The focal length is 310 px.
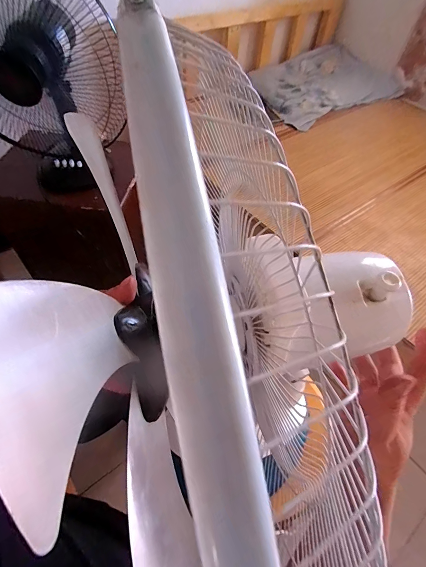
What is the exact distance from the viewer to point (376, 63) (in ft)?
5.406

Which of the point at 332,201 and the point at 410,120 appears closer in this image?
the point at 332,201

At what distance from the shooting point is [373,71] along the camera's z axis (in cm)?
166.8

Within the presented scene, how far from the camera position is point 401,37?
1529mm

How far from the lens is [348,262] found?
0.269m

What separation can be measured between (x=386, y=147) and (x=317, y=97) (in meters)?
0.432

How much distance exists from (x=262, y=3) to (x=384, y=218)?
1.136m

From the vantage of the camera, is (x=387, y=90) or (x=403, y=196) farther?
(x=387, y=90)

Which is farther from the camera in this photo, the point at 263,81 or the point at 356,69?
the point at 356,69

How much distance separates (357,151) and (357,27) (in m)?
0.933

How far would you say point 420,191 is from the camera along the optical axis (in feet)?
3.591

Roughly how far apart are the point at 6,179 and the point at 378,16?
1.878 m

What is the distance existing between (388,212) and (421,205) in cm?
12.3

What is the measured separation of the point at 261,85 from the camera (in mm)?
1441

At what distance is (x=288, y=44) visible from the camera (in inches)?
60.60

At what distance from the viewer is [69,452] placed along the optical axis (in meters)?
0.129

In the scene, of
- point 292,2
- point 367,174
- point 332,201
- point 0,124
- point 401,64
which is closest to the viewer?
point 0,124

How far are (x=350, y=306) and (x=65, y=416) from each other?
0.209m

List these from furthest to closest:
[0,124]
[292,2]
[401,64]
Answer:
[401,64], [292,2], [0,124]

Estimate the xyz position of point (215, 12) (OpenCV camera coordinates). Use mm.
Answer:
(11, -1128, 1295)

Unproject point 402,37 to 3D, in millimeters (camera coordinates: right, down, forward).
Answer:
(932, -1206, 1527)

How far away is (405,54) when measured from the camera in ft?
5.031

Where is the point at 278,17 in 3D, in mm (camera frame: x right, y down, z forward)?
(300, -1213, 1420)
